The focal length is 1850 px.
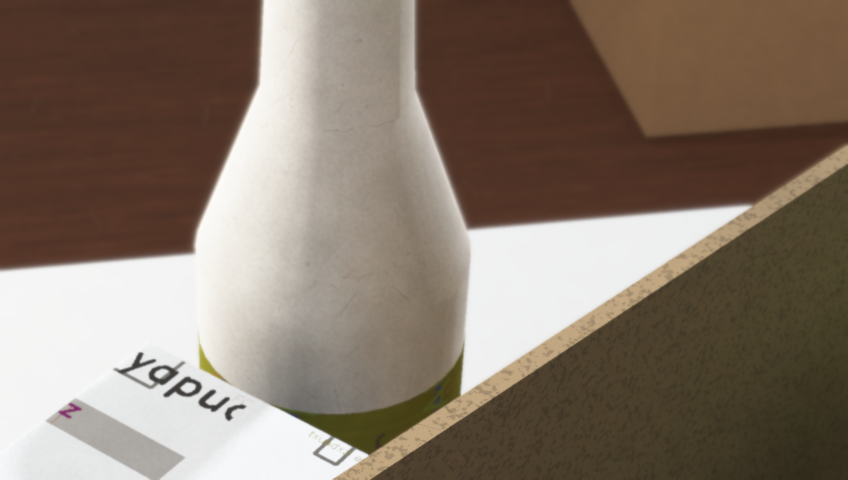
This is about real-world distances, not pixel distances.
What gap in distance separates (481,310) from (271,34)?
259mm

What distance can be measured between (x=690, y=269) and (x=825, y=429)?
4.31 inches

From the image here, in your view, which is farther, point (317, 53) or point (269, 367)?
point (269, 367)

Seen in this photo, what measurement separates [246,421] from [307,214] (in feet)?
0.142

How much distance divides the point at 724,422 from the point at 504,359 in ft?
0.656

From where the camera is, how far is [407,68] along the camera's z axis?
1.209 ft

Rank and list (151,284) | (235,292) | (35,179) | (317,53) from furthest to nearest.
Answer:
1. (35,179)
2. (151,284)
3. (235,292)
4. (317,53)

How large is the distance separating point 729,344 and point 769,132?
4.941ft

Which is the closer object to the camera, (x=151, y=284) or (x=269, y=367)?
(x=269, y=367)

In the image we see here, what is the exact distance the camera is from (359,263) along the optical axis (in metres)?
0.375

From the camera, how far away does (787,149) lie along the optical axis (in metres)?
1.826

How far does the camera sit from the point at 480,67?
75.83 inches

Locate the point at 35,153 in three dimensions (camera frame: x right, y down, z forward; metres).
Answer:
(-0.370, -0.082, 1.758)

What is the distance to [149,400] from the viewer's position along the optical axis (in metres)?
0.369

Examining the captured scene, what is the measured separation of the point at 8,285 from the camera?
23.93 inches

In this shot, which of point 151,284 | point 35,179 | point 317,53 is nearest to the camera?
point 317,53

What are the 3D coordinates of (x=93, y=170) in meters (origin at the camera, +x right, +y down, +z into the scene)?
(-0.311, -0.065, 1.740)

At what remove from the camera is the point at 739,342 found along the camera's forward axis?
14.96 inches

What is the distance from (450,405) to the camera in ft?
1.026

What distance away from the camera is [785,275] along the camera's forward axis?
382 millimetres

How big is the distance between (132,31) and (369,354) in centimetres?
161.5

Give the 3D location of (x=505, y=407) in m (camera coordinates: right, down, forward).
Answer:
(0.014, 0.029, 0.319)
